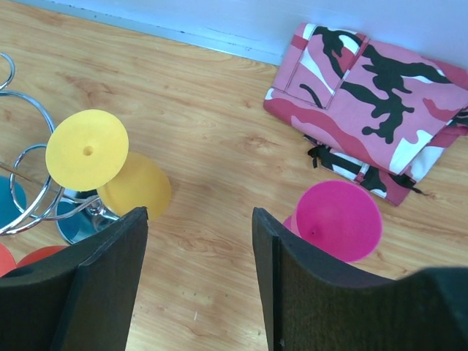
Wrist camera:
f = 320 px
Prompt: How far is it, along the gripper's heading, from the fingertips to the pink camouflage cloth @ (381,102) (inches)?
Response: 10.8 in

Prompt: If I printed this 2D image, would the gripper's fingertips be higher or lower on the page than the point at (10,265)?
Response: higher

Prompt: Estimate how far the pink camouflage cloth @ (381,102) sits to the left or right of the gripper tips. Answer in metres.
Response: 0.240 m right

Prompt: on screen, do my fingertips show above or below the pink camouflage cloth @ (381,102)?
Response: below

